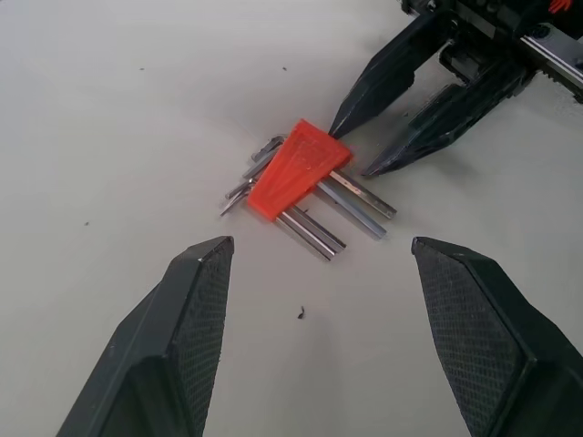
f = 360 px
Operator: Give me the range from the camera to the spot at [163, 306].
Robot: That's 6.6 cm.
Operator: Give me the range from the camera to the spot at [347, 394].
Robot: That's 11.7 cm.
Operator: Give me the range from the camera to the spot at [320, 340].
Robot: That's 13.0 cm.
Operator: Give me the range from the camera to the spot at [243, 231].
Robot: That's 15.4 cm.
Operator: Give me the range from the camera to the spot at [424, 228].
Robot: That's 15.4 cm.
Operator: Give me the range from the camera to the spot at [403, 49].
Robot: That's 16.4 cm.
